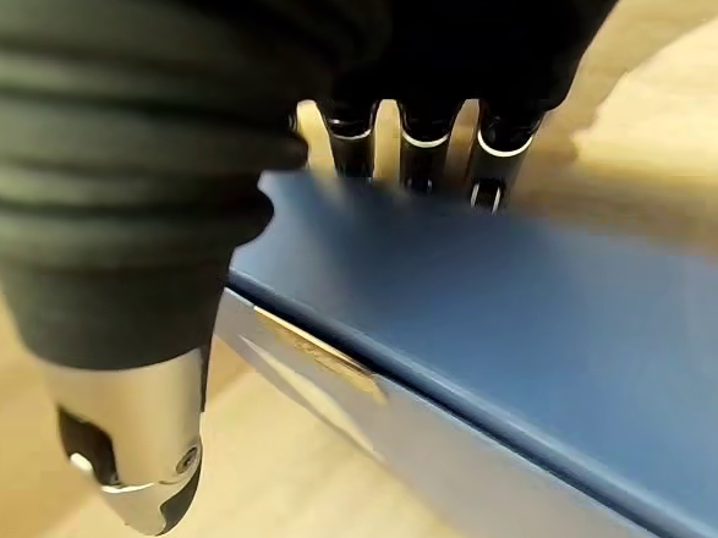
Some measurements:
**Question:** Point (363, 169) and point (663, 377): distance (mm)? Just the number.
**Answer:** 117

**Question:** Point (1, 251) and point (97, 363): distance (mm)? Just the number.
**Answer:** 21

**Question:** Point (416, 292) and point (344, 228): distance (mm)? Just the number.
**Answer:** 41

